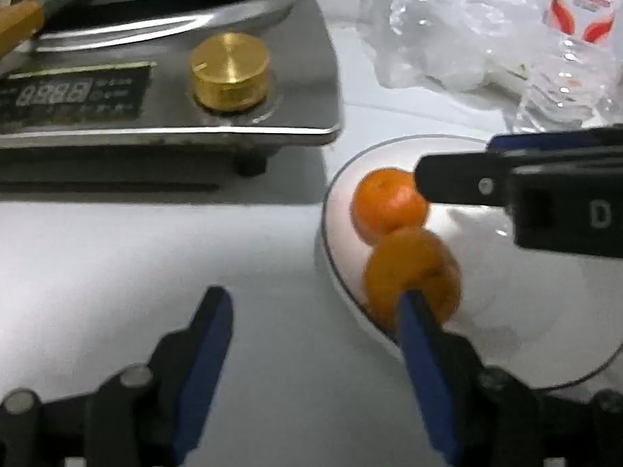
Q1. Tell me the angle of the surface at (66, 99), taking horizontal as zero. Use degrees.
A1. 19

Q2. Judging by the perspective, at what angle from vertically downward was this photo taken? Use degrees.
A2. 45

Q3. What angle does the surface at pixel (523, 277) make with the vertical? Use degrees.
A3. 90

